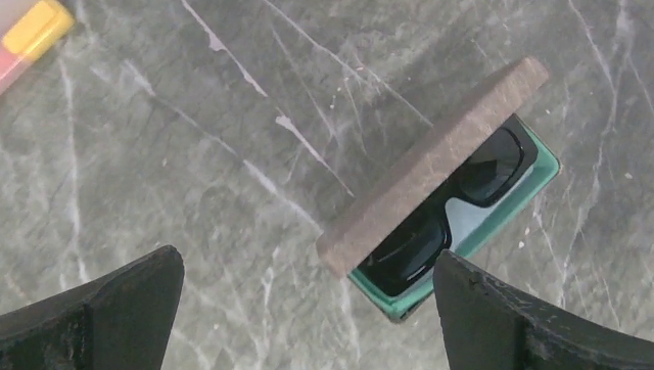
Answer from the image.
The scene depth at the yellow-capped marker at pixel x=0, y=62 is 29.9 cm.
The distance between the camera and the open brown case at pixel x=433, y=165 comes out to 23.2 cm.
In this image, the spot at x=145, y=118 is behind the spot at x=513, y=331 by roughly 22.8 cm.
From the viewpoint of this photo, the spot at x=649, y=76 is 32.3 cm away.
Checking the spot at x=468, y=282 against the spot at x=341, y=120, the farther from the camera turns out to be the spot at x=341, y=120.
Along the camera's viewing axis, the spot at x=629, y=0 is 32.5 cm out.
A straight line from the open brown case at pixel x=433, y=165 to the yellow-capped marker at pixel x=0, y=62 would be 29.5 cm long.
